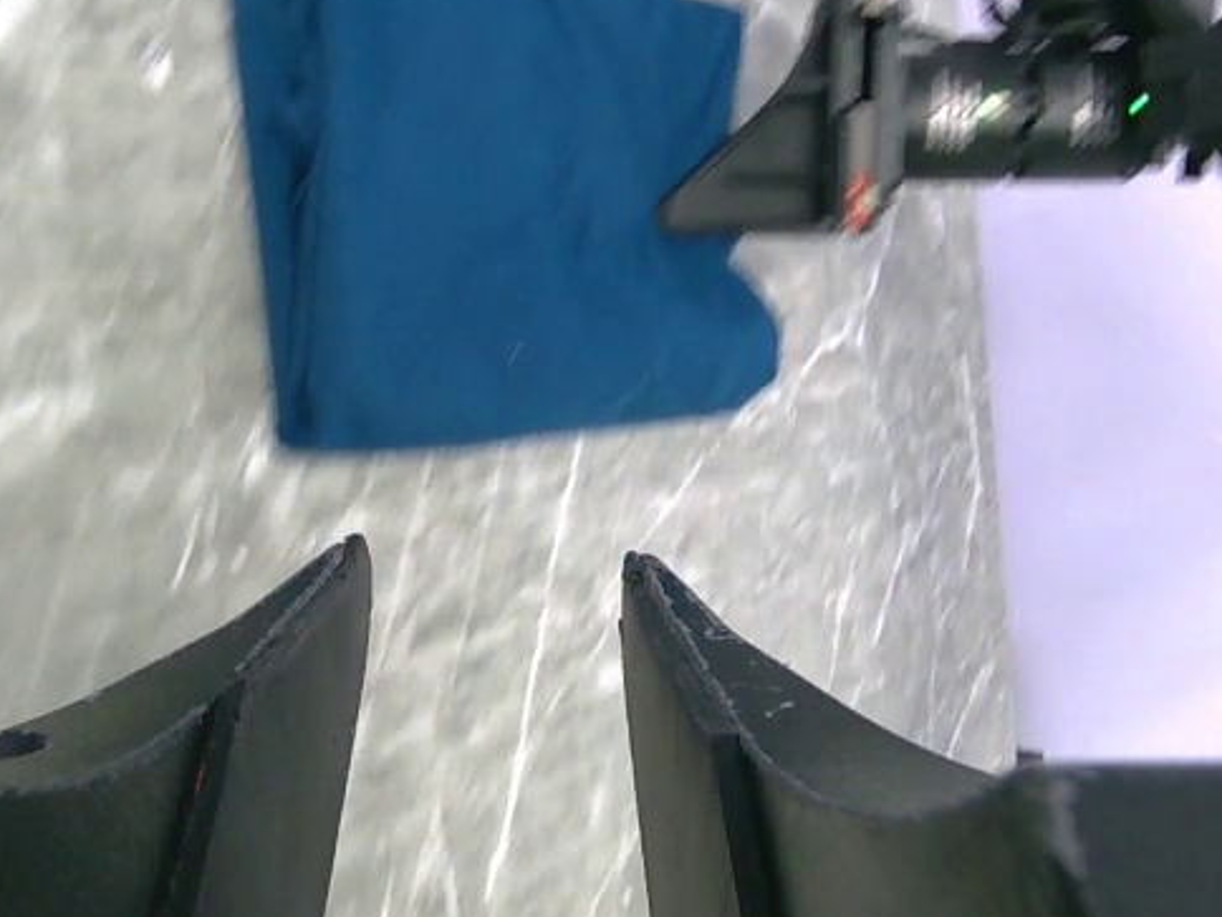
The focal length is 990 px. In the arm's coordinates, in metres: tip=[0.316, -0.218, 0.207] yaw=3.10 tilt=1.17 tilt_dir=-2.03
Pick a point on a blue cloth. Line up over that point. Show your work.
Blue cloth: at (478, 112)
Where the gripper would land: (63, 564)
Error right in the picture ~ 0.132 m
Error up in the picture ~ 0.174 m
Picture right, in the arm's axes = (cos(yaw), sin(yaw)) = (cos(3.10), sin(3.10)) = (-0.999, 0.042)
Picture up, in the arm's axes = (-sin(yaw), cos(yaw)) = (-0.042, -0.999)
Move = error right * picture right + error up * picture up = 0.132 * (-0.999, 0.042) + 0.174 * (-0.042, -0.999) = (-0.139, -0.168) m
New position = tip + move = (0.316, -0.218) + (-0.139, -0.168) = (0.177, -0.386) m
Distance to move = sqrt((-0.139)**2 + (-0.168)**2) = 0.218 m
Lined up before the move (within 0.02 m)? 0.218 >= 0.02, so no
